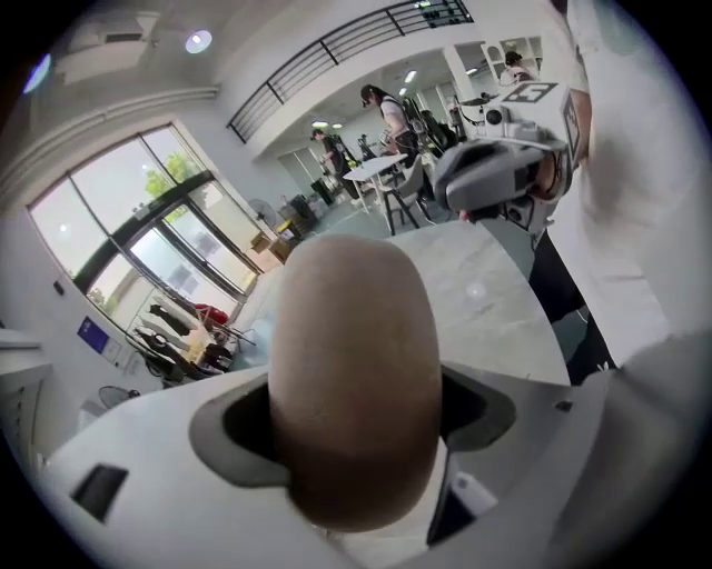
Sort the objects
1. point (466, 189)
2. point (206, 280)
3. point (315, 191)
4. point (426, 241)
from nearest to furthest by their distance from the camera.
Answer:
point (466, 189) < point (426, 241) < point (206, 280) < point (315, 191)

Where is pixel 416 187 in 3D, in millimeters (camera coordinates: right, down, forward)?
(623, -1022, 1581)

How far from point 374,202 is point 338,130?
3.21m

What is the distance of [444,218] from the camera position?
1.95m

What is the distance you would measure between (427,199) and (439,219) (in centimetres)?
63.6

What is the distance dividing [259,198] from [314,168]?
8.590 ft

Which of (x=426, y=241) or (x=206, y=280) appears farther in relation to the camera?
(x=206, y=280)

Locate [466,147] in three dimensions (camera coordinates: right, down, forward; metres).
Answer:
(0.111, -0.140, 0.125)

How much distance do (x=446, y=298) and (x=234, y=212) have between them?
4.68 m

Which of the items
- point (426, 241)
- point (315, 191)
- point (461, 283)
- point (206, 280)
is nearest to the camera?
point (461, 283)

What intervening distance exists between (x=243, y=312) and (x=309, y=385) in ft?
12.17

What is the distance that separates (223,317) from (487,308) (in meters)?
3.35

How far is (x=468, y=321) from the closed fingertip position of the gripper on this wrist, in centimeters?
30.6

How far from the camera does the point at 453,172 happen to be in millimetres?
123

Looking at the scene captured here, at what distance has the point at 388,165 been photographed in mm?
1860

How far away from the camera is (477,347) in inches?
10.74

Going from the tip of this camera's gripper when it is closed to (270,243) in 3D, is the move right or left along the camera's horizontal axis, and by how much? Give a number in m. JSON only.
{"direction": "left", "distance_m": 1.880}

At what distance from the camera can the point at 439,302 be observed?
1.253 feet

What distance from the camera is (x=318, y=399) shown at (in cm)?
5.9

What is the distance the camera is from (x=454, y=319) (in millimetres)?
335

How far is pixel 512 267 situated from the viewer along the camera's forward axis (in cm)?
32.3

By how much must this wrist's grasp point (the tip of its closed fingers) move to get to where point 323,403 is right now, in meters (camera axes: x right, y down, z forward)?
(-0.021, -0.006, -0.052)

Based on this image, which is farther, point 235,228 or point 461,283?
point 235,228

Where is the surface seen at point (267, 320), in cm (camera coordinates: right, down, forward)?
(-133.9, 54.7, 231.5)

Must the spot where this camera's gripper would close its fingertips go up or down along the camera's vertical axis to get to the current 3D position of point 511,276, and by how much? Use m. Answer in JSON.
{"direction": "up", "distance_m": 0.072}

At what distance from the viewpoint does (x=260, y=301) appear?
287.2cm

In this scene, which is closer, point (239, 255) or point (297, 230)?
point (239, 255)
